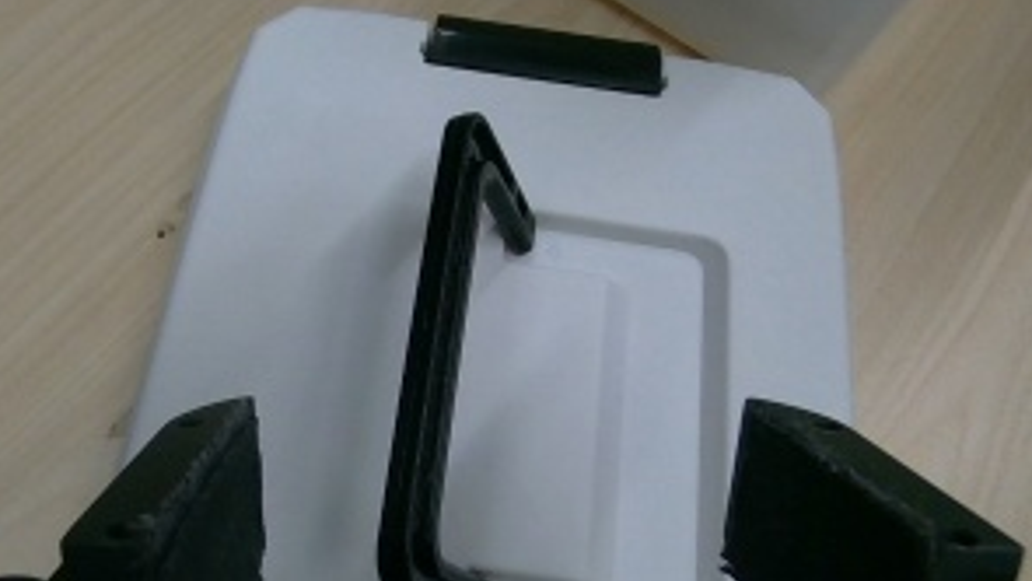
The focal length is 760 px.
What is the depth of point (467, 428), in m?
0.183
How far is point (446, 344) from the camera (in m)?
0.148
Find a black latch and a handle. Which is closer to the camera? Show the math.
Black latch: at (547, 57), depth ≈ 21.7 cm
Handle: at (442, 379), depth ≈ 14.6 cm
Comparison: 14.6 < 21.7
Closer: handle
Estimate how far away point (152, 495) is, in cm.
7.7
